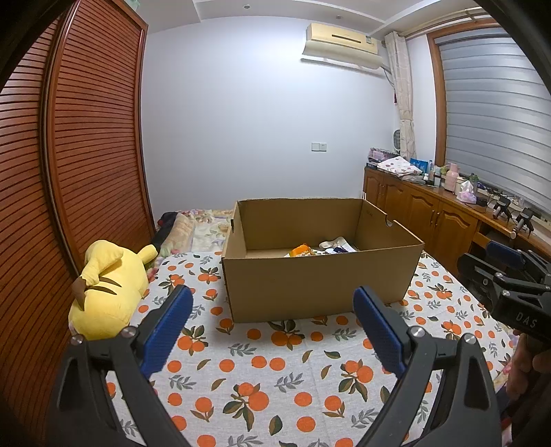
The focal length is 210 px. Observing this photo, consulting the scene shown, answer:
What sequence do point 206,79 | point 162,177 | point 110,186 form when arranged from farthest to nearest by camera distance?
1. point 162,177
2. point 206,79
3. point 110,186

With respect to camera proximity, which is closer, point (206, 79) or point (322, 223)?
point (322, 223)

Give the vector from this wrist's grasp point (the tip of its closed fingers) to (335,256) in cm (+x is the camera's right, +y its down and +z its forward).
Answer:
(7.9, 0.0, 12.9)

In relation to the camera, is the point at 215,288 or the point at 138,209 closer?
the point at 215,288

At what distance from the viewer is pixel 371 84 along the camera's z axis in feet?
6.028

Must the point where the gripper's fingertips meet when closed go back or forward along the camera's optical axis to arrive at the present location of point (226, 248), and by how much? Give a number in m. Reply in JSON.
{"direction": "forward", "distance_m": 0.144}

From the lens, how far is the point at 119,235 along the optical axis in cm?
82.5

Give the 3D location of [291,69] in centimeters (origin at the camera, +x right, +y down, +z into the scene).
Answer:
(18.7, -163.9, 172.0)

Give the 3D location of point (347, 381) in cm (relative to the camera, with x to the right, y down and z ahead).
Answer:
(9.3, 19.3, 20.5)

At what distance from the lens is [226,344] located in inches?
10.47

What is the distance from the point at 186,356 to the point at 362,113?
2.556m

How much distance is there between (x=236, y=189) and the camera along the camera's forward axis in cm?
219.0

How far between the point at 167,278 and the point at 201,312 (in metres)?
0.131

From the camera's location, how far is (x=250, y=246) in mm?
502

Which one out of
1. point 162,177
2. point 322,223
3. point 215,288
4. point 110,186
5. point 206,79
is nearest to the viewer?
point 215,288

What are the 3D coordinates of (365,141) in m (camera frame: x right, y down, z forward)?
(1.064, -1.014, 2.131)

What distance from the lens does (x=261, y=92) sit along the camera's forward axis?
1.798 meters

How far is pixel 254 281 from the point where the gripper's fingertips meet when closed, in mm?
142

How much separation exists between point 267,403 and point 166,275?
1.083ft

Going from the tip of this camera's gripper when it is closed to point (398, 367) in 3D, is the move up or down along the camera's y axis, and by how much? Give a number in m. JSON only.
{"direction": "down", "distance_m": 0.017}

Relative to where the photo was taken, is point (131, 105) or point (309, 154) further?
point (309, 154)

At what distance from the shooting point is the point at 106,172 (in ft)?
2.321

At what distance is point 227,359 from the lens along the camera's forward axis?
0.794 feet

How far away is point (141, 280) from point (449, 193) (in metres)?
2.031

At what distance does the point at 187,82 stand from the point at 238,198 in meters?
1.393

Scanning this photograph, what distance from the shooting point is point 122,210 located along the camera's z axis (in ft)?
2.827

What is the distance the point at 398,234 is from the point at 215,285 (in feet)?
1.191
